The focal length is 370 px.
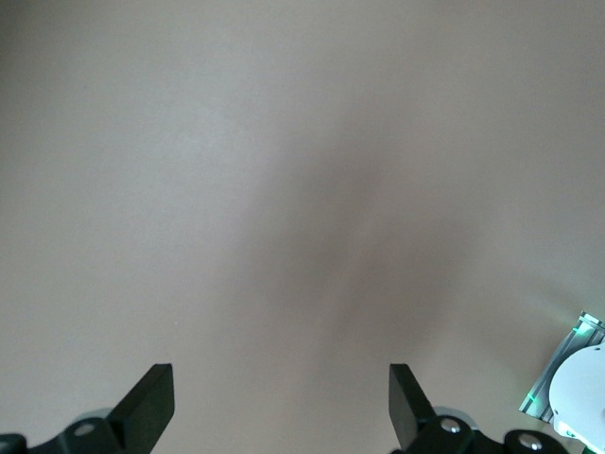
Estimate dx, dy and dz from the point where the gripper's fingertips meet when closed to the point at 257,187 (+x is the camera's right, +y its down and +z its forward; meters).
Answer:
(-0.050, -0.117, 0.302)

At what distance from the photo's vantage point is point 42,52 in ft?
1.315

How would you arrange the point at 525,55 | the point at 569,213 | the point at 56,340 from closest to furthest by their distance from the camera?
the point at 56,340
the point at 525,55
the point at 569,213

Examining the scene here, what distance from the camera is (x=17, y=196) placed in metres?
0.423

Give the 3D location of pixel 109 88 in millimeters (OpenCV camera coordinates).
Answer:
(-226, -164, 418)

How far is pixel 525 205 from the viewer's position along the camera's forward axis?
0.534 metres

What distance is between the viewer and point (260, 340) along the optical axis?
1.659 feet

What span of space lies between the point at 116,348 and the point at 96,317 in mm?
49

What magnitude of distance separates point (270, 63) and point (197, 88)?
93mm

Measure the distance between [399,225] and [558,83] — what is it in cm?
29.9

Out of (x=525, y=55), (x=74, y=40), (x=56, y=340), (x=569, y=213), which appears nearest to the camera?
(x=74, y=40)

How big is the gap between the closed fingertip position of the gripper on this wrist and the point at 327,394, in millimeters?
417

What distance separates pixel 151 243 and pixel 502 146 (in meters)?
0.491

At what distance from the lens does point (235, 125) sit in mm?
448

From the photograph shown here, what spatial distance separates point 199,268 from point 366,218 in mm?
229

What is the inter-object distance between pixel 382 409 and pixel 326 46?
20.42 inches

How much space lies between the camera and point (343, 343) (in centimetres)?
52.7

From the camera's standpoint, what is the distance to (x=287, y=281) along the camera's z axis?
49.6 centimetres

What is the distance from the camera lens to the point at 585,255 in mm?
567

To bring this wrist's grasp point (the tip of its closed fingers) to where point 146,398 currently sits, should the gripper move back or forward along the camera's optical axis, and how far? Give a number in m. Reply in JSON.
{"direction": "back", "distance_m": 0.039}

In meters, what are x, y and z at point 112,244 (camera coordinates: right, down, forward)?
(-0.238, 0.017, 0.450)

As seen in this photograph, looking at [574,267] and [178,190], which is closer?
[178,190]

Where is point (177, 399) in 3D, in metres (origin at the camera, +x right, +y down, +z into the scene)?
(-0.177, 0.232, 0.501)

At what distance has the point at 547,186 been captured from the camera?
0.534 metres

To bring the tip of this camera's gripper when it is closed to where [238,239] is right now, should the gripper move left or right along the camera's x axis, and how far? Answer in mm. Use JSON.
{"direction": "left", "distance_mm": 76}

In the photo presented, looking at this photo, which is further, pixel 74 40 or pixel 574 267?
pixel 574 267

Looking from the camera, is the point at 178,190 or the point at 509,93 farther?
the point at 509,93
